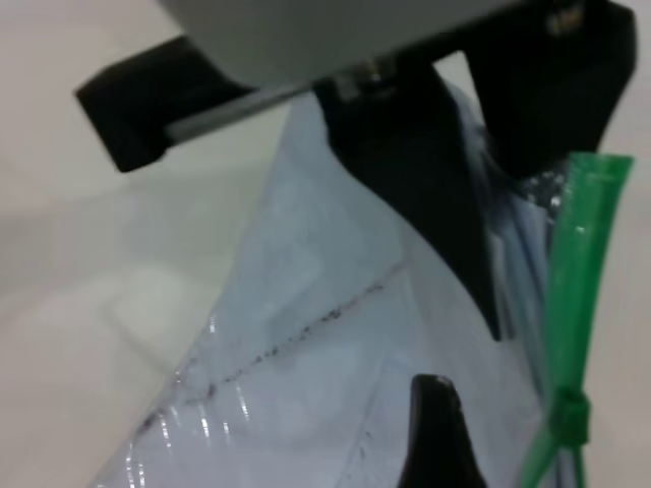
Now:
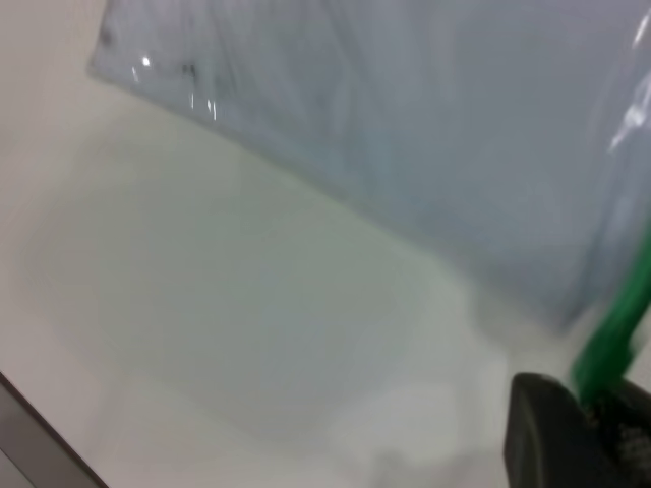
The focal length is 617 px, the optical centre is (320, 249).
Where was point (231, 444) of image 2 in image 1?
out of view
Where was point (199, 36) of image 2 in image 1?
[156, 433]
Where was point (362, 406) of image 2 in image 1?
out of view
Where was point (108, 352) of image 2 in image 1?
out of view
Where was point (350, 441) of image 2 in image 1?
out of view
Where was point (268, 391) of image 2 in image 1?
out of view
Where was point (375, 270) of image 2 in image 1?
out of view
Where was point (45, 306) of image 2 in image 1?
out of view
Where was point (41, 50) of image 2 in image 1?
[32, 411]
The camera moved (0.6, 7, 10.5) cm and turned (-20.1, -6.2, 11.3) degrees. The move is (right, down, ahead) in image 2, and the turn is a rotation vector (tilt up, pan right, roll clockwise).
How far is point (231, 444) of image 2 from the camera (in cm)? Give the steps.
Same point in image 1: out of view, so can't triangulate
Depth by eye: about 22.0 cm
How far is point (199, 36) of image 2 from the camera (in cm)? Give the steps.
Same point in image 1: (156, 433)
Lens distortion: small
Corrected for the turn = (156, 433) rotated by (20.1, 6.2, -11.3) degrees = (248, 231)
Disparity in y = 231 - 36 = 195 px
Pixels from centre = 231 - 249 = -18 px
Depth = (focal length * move down - pixels from centre * move ahead) / disparity = (617 * 7 - (-18) * 10.5) / 195 = (4319 - (-189)) / 195 = 4508 / 195 = 23.1 cm
